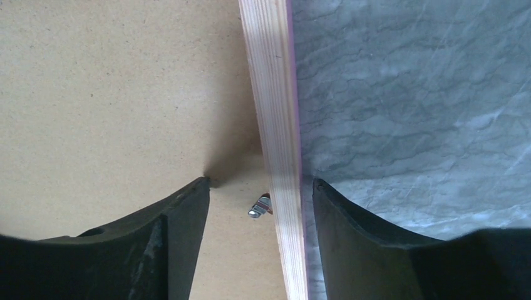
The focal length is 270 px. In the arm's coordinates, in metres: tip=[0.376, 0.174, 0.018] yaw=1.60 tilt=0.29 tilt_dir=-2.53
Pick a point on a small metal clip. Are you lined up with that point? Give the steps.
Small metal clip: at (260, 207)
Spot straight below the gripper: (262, 173)
Gap right in the picture ≈ -0.002 m
Gap up in the picture ≈ -0.029 m
Picture right, in the arm's axes = (cos(yaw), sin(yaw)) = (cos(1.60), sin(1.60)) = (-0.029, 1.000)
Picture up, in the arm's axes = (-sin(yaw), cos(yaw)) = (-1.000, -0.029)
Move = gap right * picture right + gap up * picture up = -0.002 * (-0.029, 1.000) + (-0.029) * (-1.000, -0.029) = (0.029, -0.001) m
Target = tip + move = (0.376, 0.174) + (0.029, -0.001) = (0.405, 0.173) m
Distance to move = sqrt(0.029^2 + (-0.001)^2) = 0.029 m
Lined up (within 0.02 m)? 0.029 >= 0.02, so no
